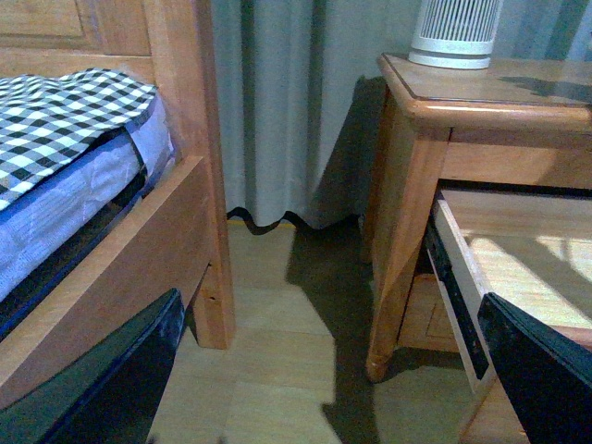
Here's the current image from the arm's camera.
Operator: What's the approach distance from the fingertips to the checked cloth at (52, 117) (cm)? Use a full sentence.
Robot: The fingertips would come level with the checked cloth at (52, 117) after a forward move of 23.9 cm.
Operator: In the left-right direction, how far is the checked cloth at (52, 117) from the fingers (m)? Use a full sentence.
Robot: To be in line with the checked cloth at (52, 117), the fingertips should slide 0.216 m to the left.
